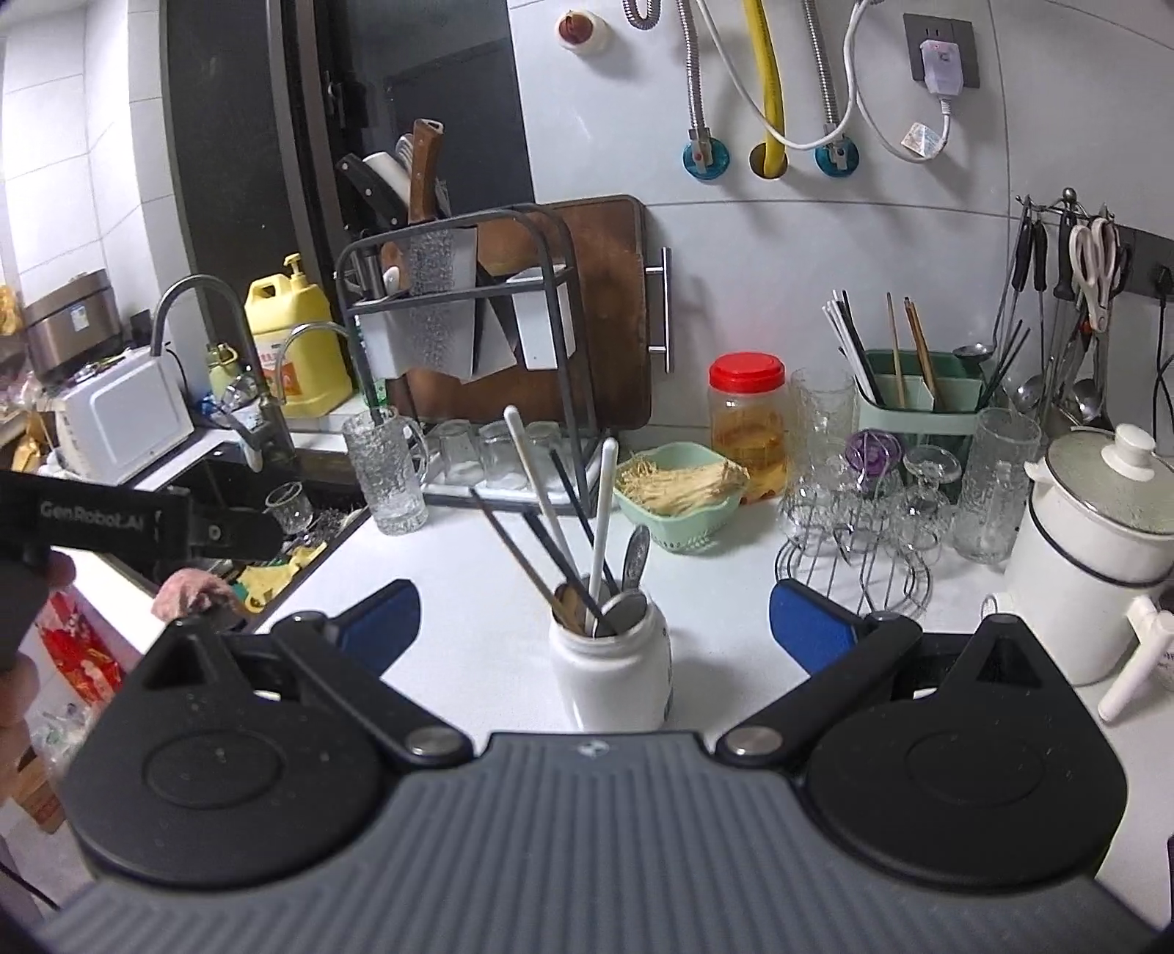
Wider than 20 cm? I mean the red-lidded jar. No.
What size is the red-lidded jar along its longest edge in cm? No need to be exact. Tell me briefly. The physical length of the red-lidded jar comes to roughly 18 cm.
